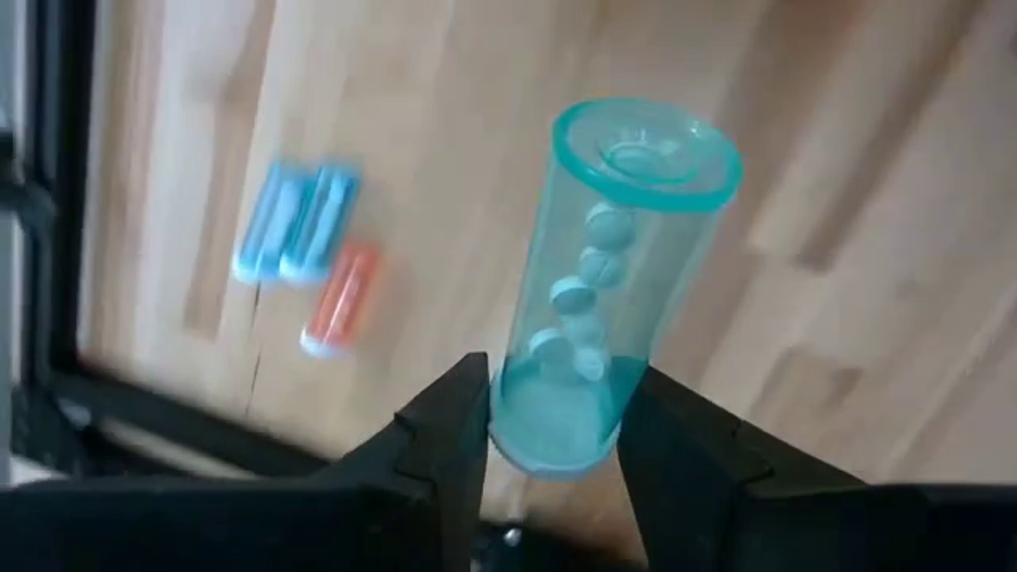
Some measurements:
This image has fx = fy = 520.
- Would you mind estimating how wide the orange bottle is, in cm? Just the number.
= 2.4
- What's the camera depth reading for the orange bottle, in cm? Just the number.
= 31.6
